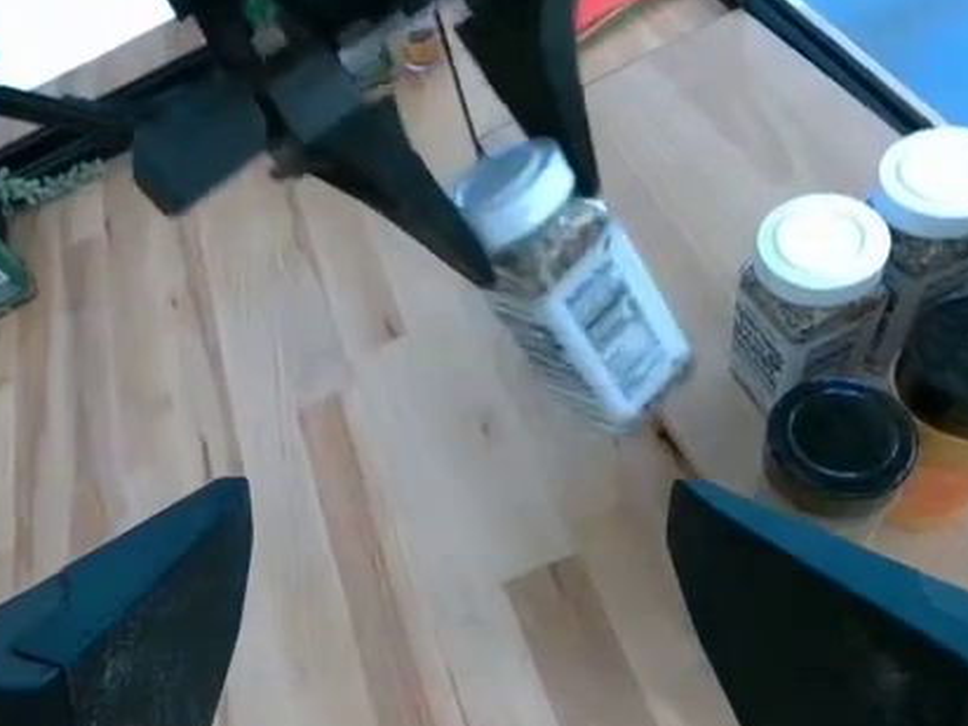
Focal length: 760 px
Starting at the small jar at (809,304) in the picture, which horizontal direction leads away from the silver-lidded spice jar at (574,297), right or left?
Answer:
right
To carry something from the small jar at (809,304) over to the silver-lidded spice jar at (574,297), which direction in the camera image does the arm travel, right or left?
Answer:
left
